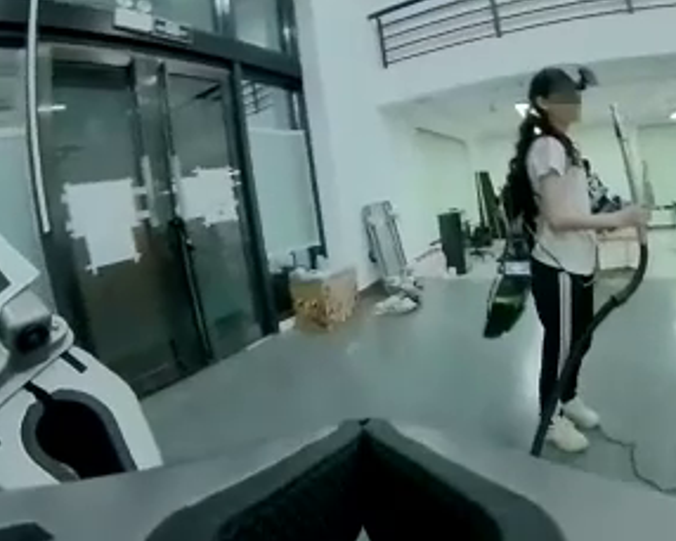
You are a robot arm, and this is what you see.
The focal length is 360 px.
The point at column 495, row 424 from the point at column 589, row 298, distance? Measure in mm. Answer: 874 millimeters
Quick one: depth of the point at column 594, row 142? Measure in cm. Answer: 636.8 centimeters
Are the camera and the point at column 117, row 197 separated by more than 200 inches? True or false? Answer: false
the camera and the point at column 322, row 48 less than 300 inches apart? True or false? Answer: true
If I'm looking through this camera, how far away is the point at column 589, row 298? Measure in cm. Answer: 125.5 centimeters
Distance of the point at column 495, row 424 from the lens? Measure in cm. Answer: 173.7 centimeters
